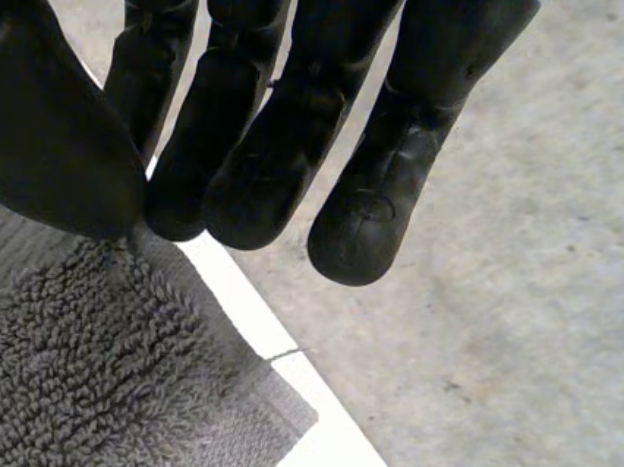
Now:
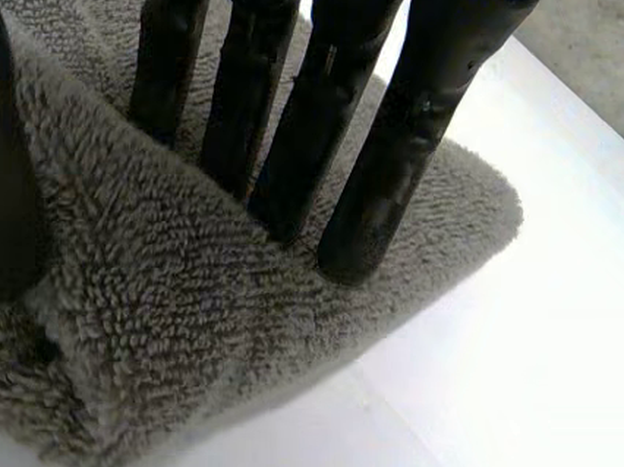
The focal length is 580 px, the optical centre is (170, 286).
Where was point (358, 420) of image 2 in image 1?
out of view
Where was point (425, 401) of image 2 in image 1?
out of view
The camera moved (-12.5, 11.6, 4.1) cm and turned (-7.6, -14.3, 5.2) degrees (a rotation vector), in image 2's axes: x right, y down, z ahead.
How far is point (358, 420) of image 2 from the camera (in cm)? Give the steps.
Same point in image 1: out of view, so can't triangulate
Depth ≈ 16.7 cm
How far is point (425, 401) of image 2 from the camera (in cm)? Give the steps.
Same point in image 1: out of view, so can't triangulate
Depth ≈ 18.8 cm
